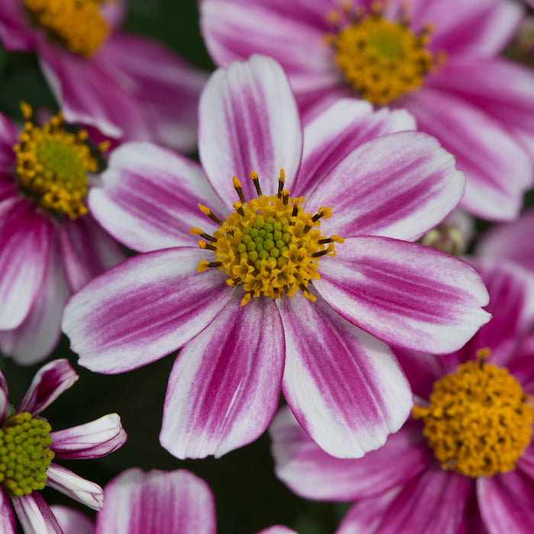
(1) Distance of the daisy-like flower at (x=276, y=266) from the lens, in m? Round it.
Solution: 0.12m
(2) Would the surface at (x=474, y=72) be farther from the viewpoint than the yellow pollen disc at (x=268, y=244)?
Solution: yes
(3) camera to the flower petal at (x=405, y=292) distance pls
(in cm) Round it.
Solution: 11cm
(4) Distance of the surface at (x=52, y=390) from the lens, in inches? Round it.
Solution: 4in
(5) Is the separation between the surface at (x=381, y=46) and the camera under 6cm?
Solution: no
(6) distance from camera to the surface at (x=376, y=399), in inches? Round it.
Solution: 4in
